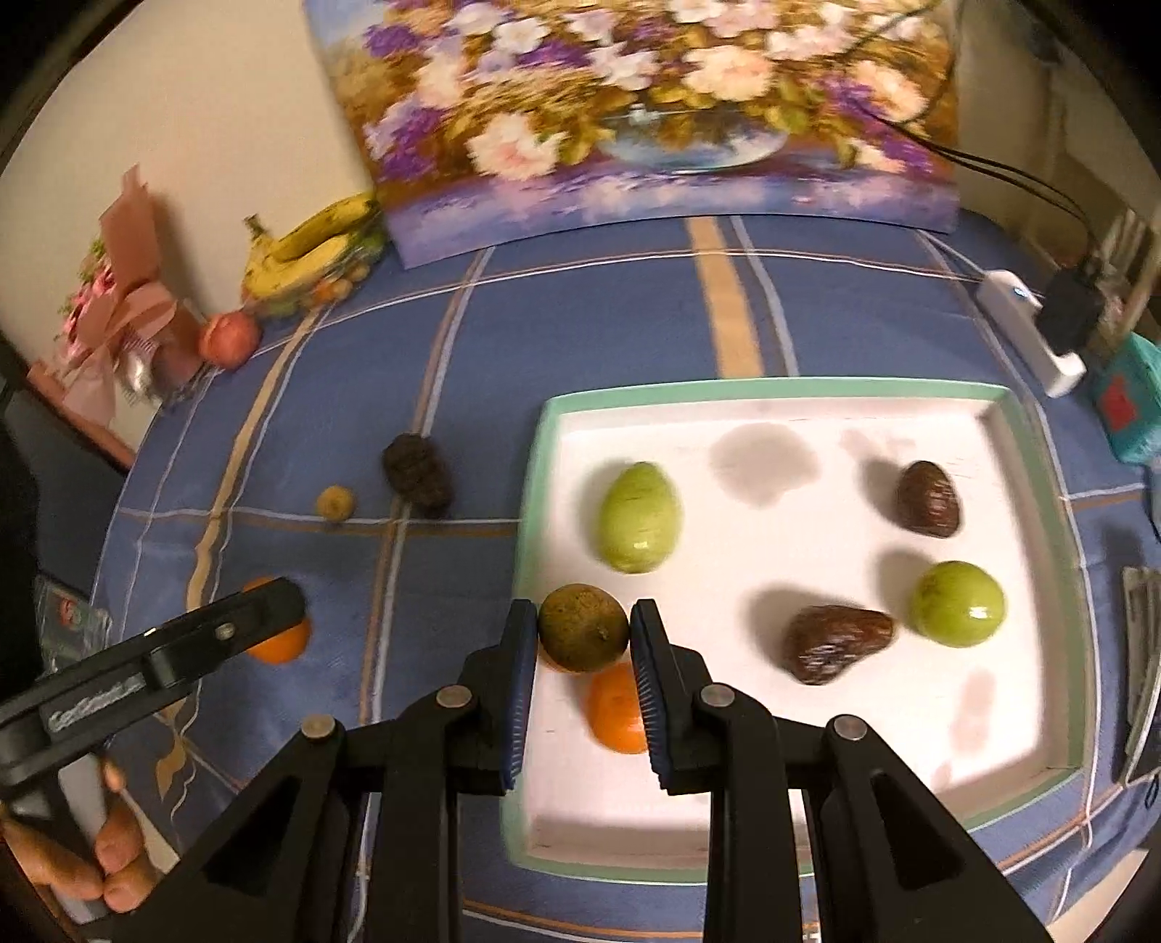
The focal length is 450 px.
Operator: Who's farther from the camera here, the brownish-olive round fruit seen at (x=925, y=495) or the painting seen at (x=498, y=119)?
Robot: the painting
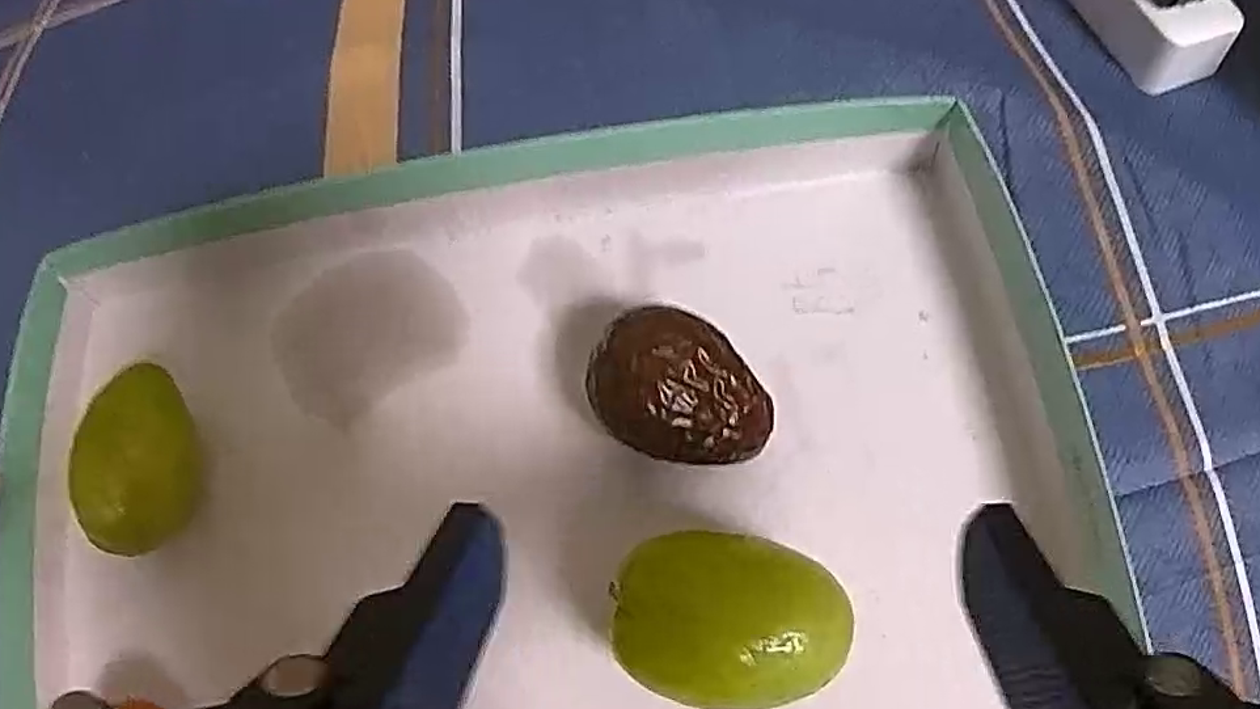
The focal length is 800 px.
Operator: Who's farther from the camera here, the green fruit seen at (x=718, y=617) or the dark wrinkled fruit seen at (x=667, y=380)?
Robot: the dark wrinkled fruit
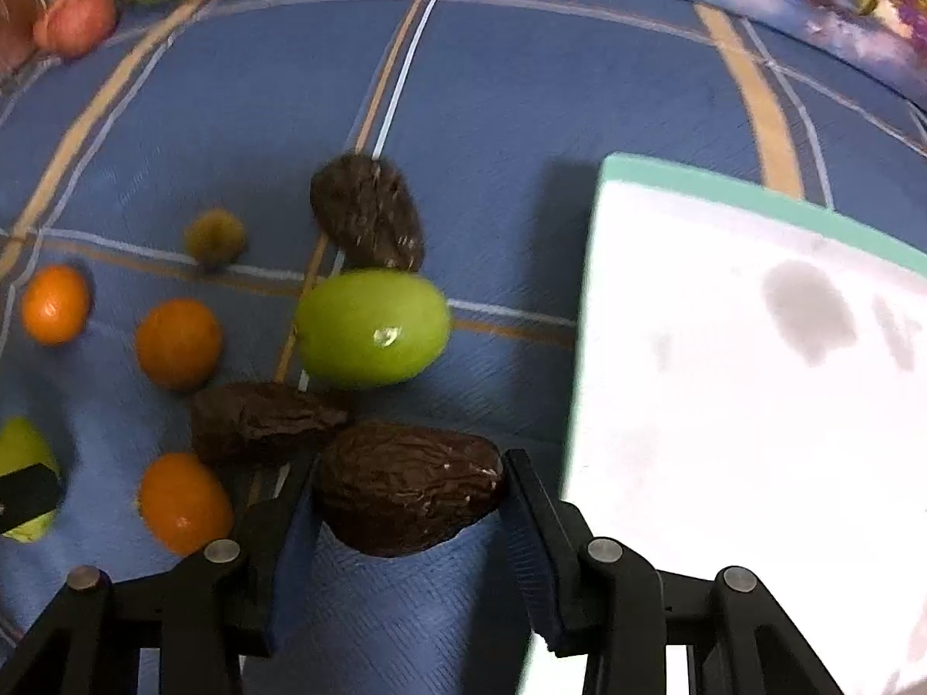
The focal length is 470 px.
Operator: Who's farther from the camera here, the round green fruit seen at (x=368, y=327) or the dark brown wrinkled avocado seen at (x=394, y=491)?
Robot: the round green fruit
